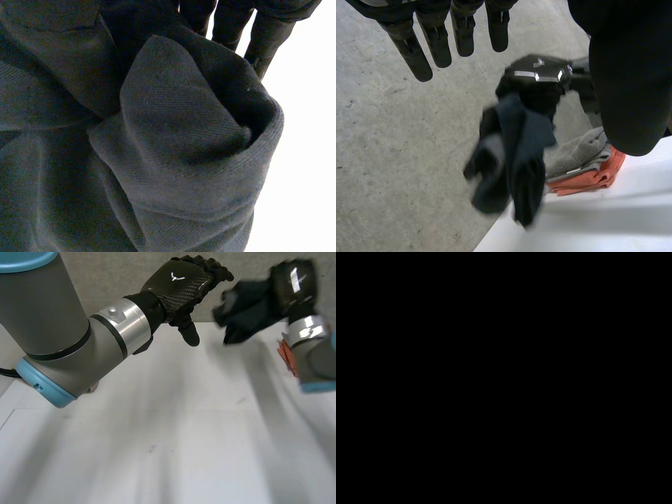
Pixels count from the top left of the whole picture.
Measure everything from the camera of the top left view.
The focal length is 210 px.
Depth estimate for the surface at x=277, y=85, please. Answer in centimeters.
59.6 cm.
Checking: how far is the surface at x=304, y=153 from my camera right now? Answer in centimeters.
The surface at x=304, y=153 sits about 53.3 cm away.
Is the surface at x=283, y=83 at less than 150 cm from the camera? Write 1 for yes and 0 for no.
1
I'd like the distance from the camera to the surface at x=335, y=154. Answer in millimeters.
537 mm or so.
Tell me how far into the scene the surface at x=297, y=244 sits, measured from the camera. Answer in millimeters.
463 mm, roughly.
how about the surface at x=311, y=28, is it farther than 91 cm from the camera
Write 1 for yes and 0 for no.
0
